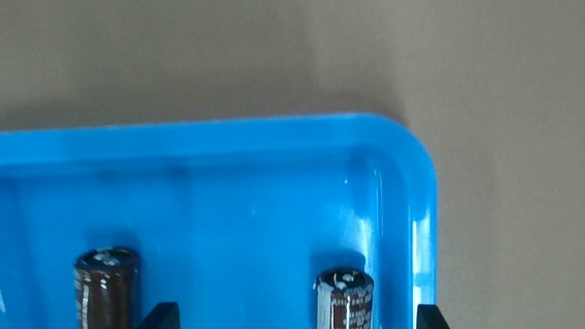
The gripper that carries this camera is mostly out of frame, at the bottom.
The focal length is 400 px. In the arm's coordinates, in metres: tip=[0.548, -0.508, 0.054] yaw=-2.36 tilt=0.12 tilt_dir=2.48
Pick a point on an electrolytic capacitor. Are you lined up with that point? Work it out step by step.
Electrolytic capacitor: pixel (345, 320)
Going straight down, the gripper lands at: (302, 264)
Offset right in the image ≈ 0.022 m
Offset up in the image ≈ -0.015 m
Image right, in the arm's axes = (cos(yaw), sin(yaw)) = (cos(-2.36), sin(-2.36)) = (-0.710, -0.704)
Image up, in the arm's axes = (-sin(yaw), cos(yaw)) = (0.704, -0.710)
Move = offset right × image right + offset up × image up = 0.022 × (-0.710, -0.704) + (-0.015) × (0.704, -0.710) = (-0.026, -0.005) m
Target = tip + move = (0.548, -0.508) + (-0.026, -0.005) = (0.522, -0.513) m
Distance to move = √((-0.026)² + (-0.005)²) = 0.026 m
Lined up (within 0.02 m)? 0.026 ≥ 0.02, so no
